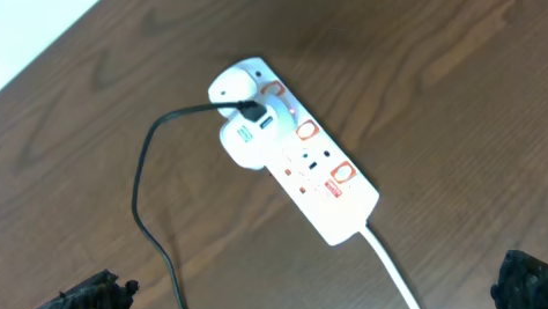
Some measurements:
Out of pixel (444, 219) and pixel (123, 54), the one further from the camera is pixel (123, 54).
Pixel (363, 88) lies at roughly 38 cm from the camera.
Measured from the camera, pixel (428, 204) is 34 cm away.
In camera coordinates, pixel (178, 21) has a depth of 45 cm.
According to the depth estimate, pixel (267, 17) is 42 cm from the camera.
